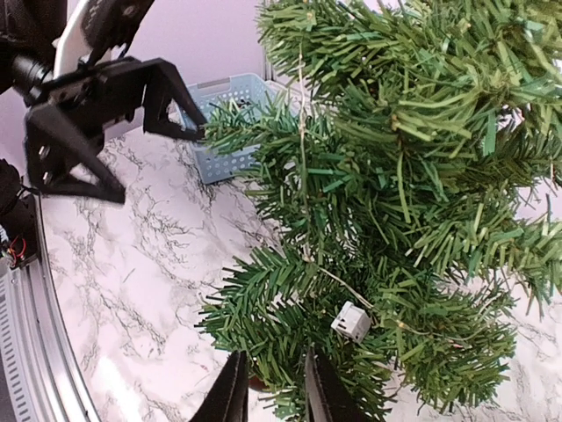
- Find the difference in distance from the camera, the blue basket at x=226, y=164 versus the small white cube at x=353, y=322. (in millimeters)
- Approximately 356 millimeters.
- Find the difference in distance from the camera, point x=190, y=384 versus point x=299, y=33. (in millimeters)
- Approximately 179 millimeters.
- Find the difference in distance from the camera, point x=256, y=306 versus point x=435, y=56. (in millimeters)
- Approximately 100 millimeters.
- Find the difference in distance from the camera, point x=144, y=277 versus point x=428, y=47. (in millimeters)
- Approximately 303 millimeters.
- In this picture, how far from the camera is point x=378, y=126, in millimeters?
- Approximately 92 millimeters.
